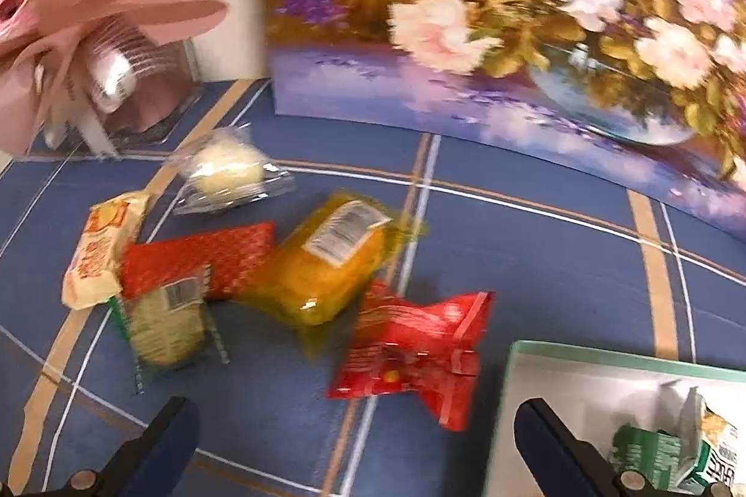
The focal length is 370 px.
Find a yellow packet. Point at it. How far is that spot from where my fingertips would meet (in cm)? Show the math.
Where the fingertips would meet: at (354, 391), depth ≈ 13.1 cm
Yellow packet: at (334, 252), depth ≈ 19.6 cm
Ahead = object depth − fingertip depth = 19.6 − 13.1 = 6.5 cm
Right of the fingertips ≈ -1.1 cm
Down from the fingertips ≈ -5.7 cm
Distance = √(ahead² + right² + down²) = √(6.5² + (-1.1)² + (-5.7)²) = 8.7 cm
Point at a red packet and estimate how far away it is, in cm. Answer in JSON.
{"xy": [405, 347], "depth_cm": 16.4}
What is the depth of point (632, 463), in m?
0.143
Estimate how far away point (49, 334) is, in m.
0.228
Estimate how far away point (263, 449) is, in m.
0.189
